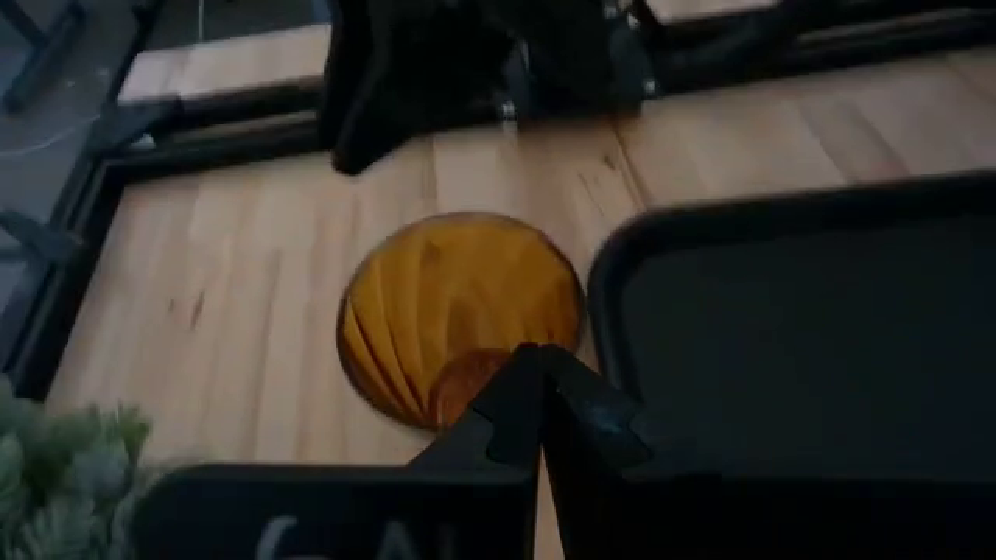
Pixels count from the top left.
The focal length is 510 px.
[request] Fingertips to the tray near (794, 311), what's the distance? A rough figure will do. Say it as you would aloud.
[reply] Twenty-three centimetres
